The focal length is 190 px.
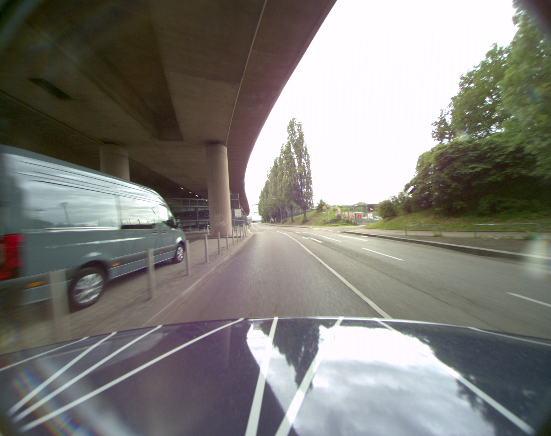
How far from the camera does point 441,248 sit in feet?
29.8

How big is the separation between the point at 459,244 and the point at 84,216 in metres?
13.5

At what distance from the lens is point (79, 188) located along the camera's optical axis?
352 centimetres

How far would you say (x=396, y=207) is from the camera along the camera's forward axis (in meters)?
20.8

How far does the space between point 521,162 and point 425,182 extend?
4711 millimetres

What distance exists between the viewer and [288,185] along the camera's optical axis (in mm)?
45157

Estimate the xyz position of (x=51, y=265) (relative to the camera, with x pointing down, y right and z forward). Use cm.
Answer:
(68, -339, 291)

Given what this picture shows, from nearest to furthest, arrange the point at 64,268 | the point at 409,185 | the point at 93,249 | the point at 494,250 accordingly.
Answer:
the point at 64,268 < the point at 93,249 < the point at 494,250 < the point at 409,185

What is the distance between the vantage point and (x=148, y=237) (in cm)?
528

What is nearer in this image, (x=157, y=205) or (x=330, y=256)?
(x=157, y=205)

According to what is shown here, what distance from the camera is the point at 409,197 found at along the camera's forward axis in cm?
1943

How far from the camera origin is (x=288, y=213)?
75153 millimetres

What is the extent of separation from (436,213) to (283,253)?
14.4 metres

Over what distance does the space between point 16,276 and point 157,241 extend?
322cm

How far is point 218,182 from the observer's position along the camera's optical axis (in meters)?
17.7

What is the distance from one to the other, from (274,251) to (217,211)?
375 inches

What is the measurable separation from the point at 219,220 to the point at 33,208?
15000 millimetres

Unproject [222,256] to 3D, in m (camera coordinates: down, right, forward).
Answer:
(1.54, -2.27, 8.18)

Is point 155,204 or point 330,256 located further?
point 330,256

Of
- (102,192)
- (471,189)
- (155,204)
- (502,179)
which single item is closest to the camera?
(102,192)

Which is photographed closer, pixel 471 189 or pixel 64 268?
pixel 64 268

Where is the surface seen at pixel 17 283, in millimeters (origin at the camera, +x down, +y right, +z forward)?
(826, -3395, 2540)

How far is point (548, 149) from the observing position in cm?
912
